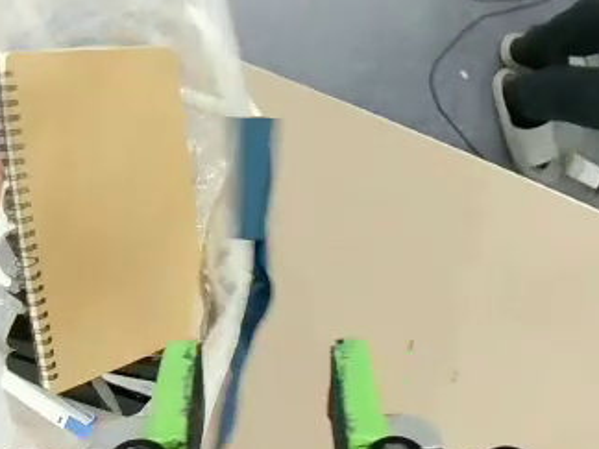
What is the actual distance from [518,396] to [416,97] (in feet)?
3.220

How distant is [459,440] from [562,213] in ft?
0.779

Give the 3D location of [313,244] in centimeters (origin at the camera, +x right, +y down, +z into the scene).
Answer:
(1.1, 1.6, 53.1)

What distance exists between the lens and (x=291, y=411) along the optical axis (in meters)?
0.546

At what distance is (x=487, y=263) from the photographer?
1.924 ft

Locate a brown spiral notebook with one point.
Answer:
[100, 206]

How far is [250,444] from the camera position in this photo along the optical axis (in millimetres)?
539

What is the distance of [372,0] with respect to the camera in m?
1.424

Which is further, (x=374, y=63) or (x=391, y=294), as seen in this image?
(x=374, y=63)

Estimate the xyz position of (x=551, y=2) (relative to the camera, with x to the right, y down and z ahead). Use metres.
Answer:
(0.652, -0.562, 1.576)

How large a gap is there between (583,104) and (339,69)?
0.523 meters

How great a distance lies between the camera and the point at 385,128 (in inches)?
21.14

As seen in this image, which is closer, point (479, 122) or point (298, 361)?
point (298, 361)

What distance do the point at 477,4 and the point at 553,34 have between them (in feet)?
0.752

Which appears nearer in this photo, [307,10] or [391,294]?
[391,294]

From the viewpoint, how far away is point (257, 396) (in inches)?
21.06

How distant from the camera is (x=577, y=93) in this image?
1207 millimetres

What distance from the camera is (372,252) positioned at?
548 mm
